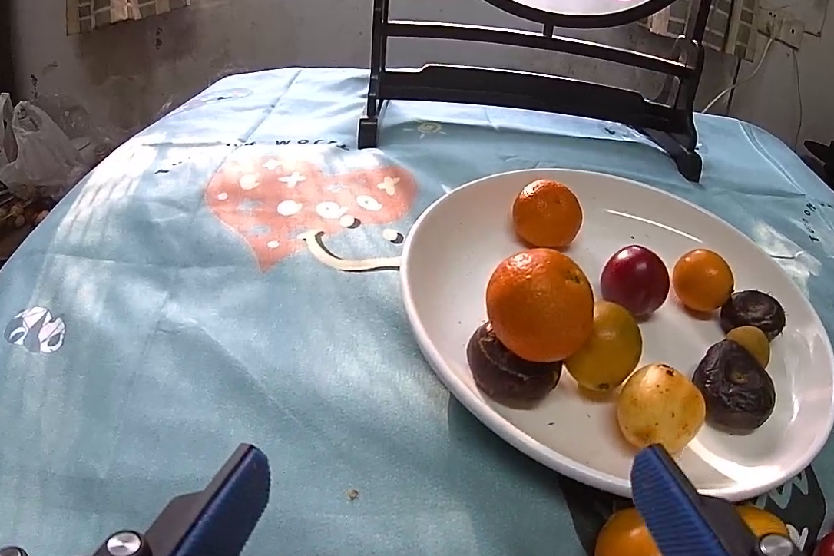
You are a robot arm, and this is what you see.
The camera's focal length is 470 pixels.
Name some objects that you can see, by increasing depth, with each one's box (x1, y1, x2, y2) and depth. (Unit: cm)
yellow fruit: [736, 505, 789, 540]; 13.6 cm
orange fruit: [485, 248, 594, 362]; 17.3 cm
yellow fruit: [617, 364, 706, 455]; 17.3 cm
yellow fruit: [564, 301, 643, 392]; 19.6 cm
yellow fruit: [726, 325, 770, 368]; 21.7 cm
orange fruit: [671, 249, 734, 313]; 24.5 cm
orange fruit: [511, 179, 583, 248]; 28.1 cm

